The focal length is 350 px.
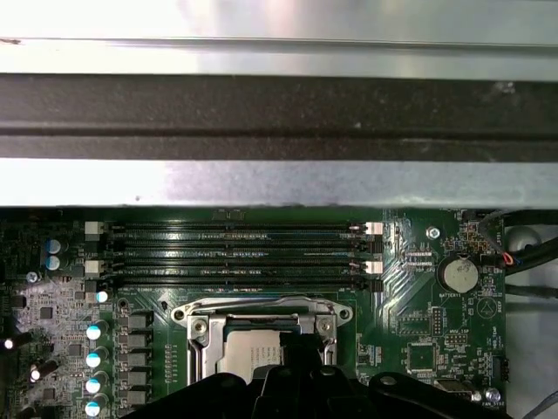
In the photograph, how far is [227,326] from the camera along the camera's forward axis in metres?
0.191

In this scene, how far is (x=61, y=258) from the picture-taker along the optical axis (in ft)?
0.617

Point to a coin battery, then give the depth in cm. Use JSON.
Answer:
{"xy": [458, 273], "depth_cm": 19.4}

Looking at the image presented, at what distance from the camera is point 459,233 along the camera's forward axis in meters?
0.201

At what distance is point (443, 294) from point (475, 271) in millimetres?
22

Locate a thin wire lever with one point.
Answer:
[262,302]

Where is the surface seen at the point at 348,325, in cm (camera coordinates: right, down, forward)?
(4.0, 6.4, 19.8)

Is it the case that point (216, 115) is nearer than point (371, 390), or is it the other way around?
point (216, 115)

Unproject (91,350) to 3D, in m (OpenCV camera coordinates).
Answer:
(-0.106, 0.077, 0.192)

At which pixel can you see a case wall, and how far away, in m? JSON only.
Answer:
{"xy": [279, 175], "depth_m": 0.049}

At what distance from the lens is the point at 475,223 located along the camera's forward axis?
0.202 metres

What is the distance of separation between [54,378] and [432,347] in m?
0.215

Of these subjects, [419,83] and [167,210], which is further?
[167,210]

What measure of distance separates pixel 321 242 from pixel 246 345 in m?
0.070

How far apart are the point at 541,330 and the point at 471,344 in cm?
5.7

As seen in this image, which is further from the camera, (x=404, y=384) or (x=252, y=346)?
(x=252, y=346)

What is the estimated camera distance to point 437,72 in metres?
0.049

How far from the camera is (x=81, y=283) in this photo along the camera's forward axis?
193 millimetres

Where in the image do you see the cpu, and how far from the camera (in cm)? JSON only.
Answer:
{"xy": [248, 358], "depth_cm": 18.7}

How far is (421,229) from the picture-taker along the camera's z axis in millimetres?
200

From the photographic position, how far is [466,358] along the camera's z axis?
0.200 m
